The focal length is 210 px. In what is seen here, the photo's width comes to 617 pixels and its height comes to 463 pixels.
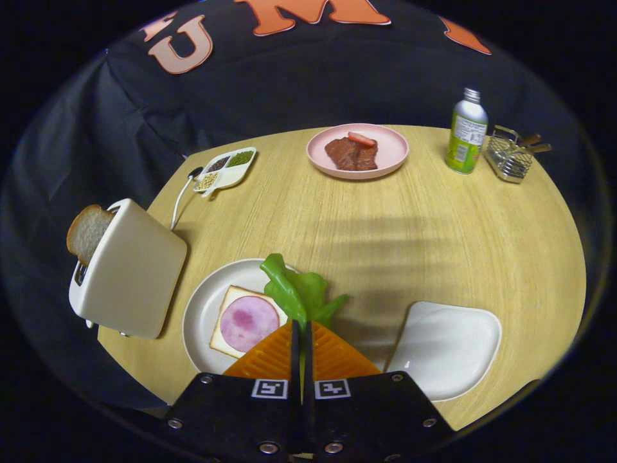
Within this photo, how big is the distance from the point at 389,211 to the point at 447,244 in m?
0.104

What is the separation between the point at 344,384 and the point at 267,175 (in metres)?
0.445

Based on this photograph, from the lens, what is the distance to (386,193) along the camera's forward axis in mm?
324

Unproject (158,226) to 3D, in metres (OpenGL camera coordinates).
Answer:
(-0.241, 0.012, -0.278)

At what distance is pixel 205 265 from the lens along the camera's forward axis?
0.325m

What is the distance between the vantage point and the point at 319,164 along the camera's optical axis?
370mm

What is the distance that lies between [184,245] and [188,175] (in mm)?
345

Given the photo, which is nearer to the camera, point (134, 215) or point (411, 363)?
point (411, 363)

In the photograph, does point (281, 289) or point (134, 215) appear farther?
point (134, 215)

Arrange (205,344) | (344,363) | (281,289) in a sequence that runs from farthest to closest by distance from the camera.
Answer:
(205,344)
(281,289)
(344,363)

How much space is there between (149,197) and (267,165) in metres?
0.720

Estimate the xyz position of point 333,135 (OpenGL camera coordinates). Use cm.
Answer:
(5.9, 26.0, -44.7)

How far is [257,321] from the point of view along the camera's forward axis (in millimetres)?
218

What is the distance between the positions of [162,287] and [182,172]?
510 millimetres

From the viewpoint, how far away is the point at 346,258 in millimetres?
277

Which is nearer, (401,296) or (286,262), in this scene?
(401,296)

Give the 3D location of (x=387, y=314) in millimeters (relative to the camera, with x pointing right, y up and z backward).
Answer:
(93, -110, -218)

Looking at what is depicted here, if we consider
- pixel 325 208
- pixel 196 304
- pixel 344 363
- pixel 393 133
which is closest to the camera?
pixel 344 363

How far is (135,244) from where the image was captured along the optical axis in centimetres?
22.9

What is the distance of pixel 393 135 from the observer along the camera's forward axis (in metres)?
0.386

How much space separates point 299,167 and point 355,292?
312mm

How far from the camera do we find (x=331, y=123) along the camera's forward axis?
573 mm

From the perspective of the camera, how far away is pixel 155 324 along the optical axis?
0.243 m
